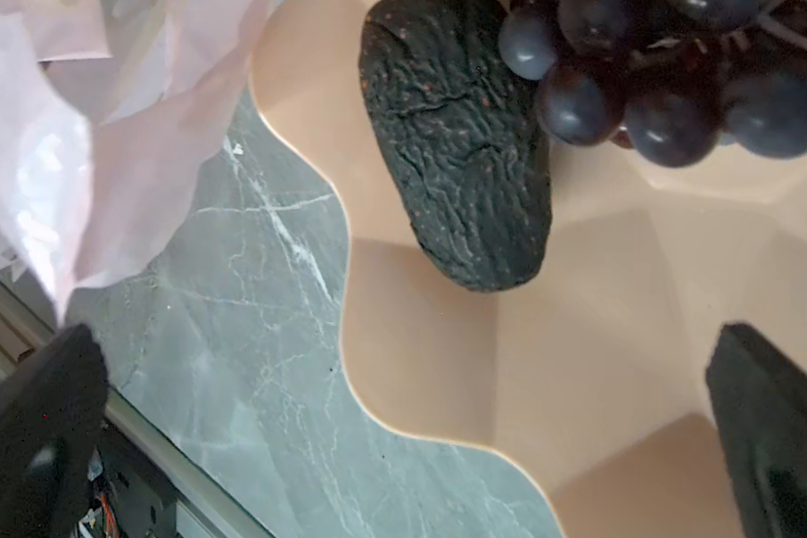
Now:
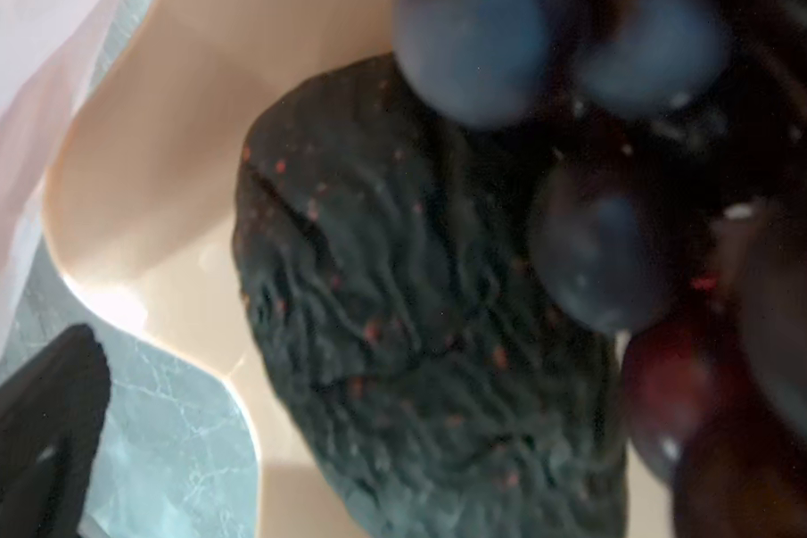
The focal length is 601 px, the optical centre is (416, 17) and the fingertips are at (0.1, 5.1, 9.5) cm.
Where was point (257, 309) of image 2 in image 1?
[371, 83]
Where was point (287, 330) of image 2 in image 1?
[387, 89]
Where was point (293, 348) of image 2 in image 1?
[389, 98]
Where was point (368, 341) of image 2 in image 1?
[426, 91]
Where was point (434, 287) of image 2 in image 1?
[458, 69]
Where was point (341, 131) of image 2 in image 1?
[417, 1]
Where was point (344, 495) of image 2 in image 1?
[403, 184]
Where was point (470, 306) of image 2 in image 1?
[473, 78]
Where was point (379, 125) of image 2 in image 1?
out of view
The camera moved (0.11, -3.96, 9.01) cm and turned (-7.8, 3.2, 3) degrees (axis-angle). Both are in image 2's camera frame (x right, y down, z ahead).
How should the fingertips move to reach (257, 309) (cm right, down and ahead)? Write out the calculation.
Same point in image 1: (371, 83)
Lens distortion: small
Without the rotation = (371, 83) rotated by (7.8, -3.2, -3) degrees = (339, 4)
Disparity in y = 4 - 309 = -305 px
Pixels from centre = 4 - 17 = -13 px
Depth = (focal length × move down - pixels from centre × move ahead) / disparity = (601 × (-3.96) - (-13) × 9.01) / (-305) = (-2379.96 - (-117.13)) / (-305) = -2262.83 / (-305) = 7.4 cm
Right of the camera ≈ -2.0 cm
Down from the camera ≈ 3.4 cm
Offset = (right, down, depth) - fingertips = (-2.0, 3.4, 7.4) - (0.1, 5.1, 9.5) = (-2.1, -1.7, -2.1) cm
If I closed now, would that point be between the fingertips? no
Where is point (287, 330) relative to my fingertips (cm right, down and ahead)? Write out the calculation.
Same point in image 1: (387, 89)
Lens distortion: small
Without the rotation = (387, 89) rotated by (7.8, -3.2, -3) degrees = (355, 9)
Disparity in y = 9 - 330 = -321 px
Pixels from centre = 9 - 17 = -8 px
Depth = (focal length × move down - pixels from centre × move ahead) / disparity = (601 × (-3.96) - (-8) × 9.01) / (-321) = (-2379.96 - (-72.08)) / (-321) = -2307.88 / (-321) = 7.2 cm
Right of the camera ≈ -1.5 cm
Down from the camera ≈ 3.5 cm
Offset = (right, down, depth) - fingertips = (-1.5, 3.5, 7.2) - (0.1, 5.1, 9.5) = (-1.6, -1.6, -2.3) cm
If I closed now, would that point be between the fingertips? no
